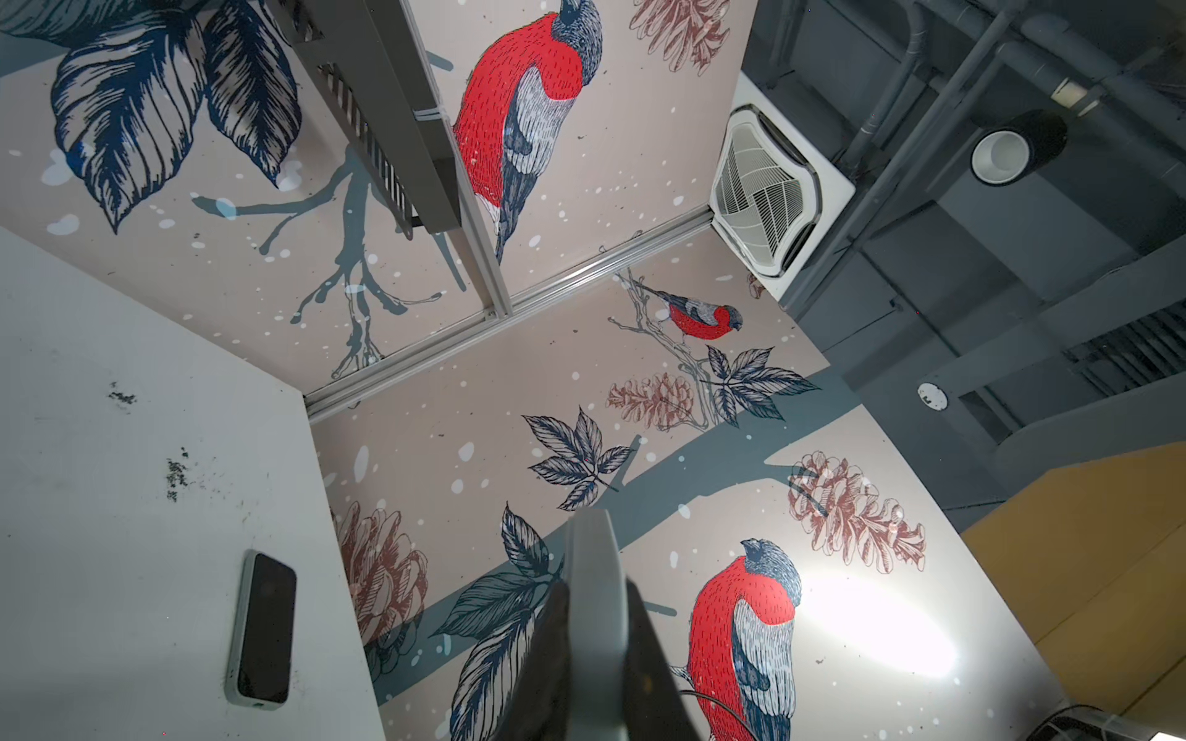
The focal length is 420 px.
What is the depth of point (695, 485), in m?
0.751
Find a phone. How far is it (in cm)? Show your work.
Location: (261, 646)
Endpoints: (234, 626), (292, 634)
Span in the image = √((292 - 234)² + (634 - 626)²) = 59 px
True span ≈ 6.4 cm
Distance from the camera = focal length · true span / span in the image = 420 · 6.4 / 59 = 45.6 cm
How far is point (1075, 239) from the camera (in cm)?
145.8
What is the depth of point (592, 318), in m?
0.901
